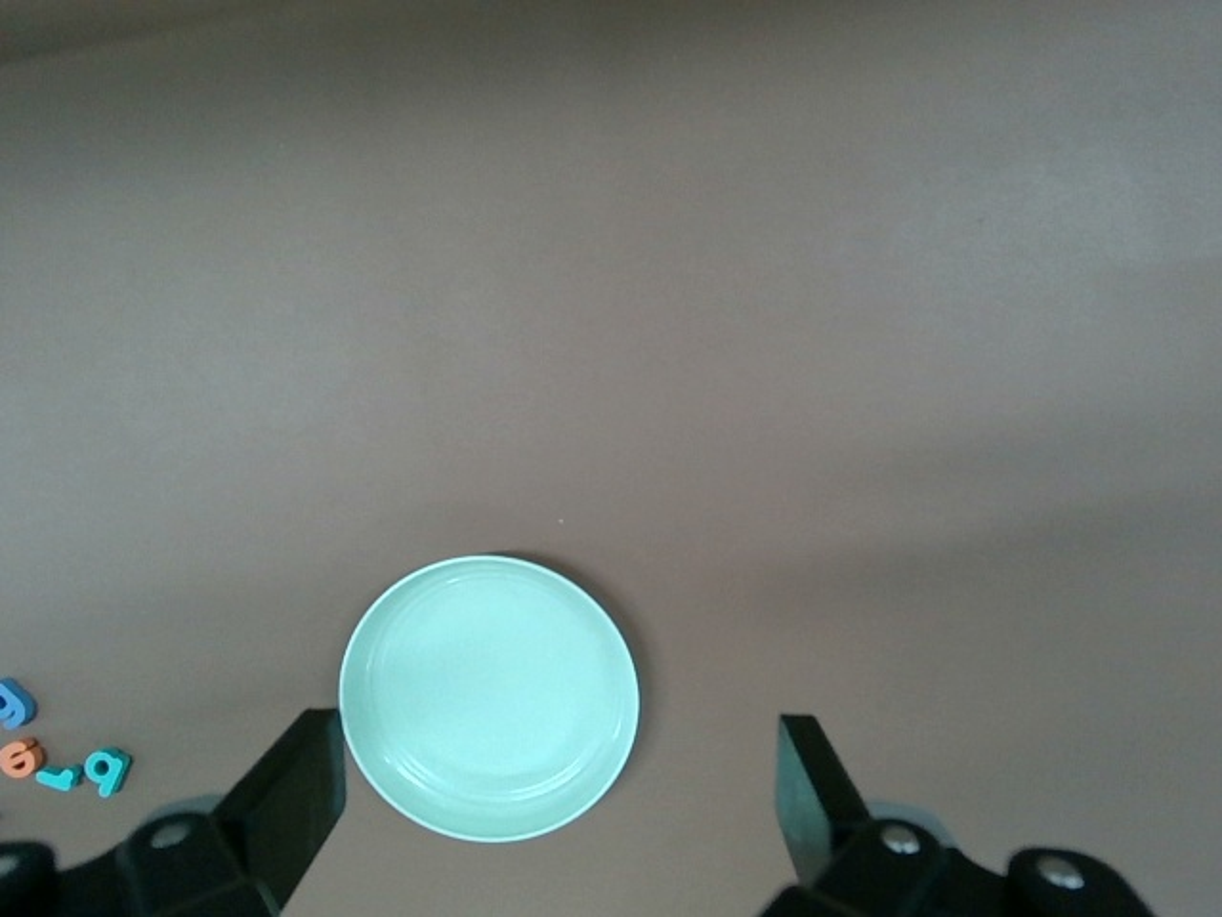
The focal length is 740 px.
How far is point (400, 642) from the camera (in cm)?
50.5
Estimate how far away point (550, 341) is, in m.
0.483
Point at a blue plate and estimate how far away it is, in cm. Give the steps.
Location: (489, 698)
Endpoints: (340, 699), (638, 699)
Size in the image = 638 − 340 = 298 px
Actual size ≈ 19.9 cm
Depth = focal length × actual size ÷ size in the image = 740 × 19.9 ÷ 298 = 49.4 cm
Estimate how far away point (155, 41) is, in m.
0.470
